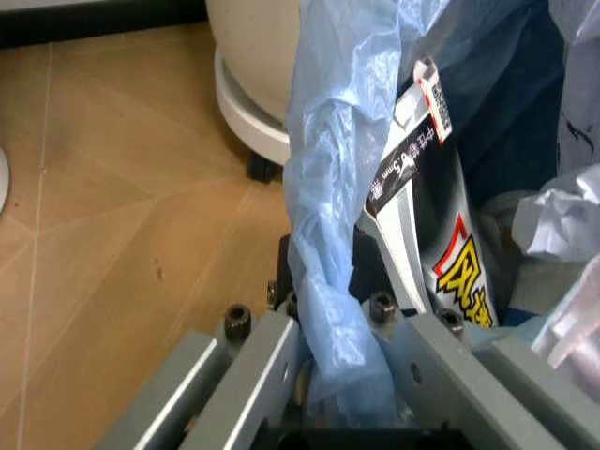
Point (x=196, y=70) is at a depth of 29.9 inches.
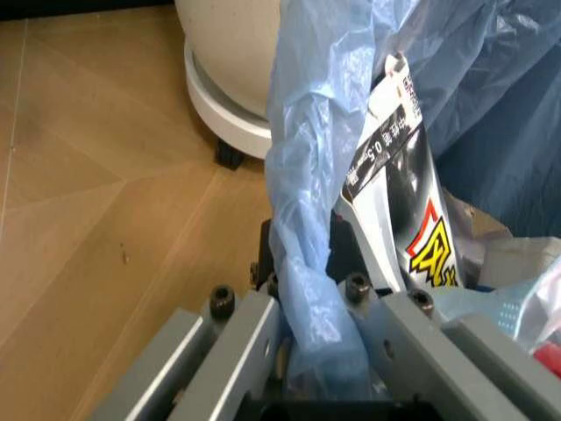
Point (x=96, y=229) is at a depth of 20.3 inches.
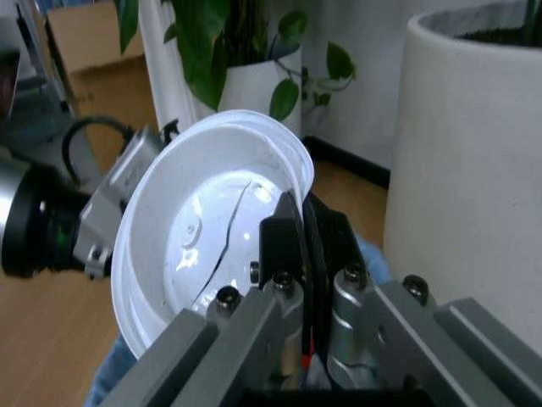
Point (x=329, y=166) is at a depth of 48.6 inches.
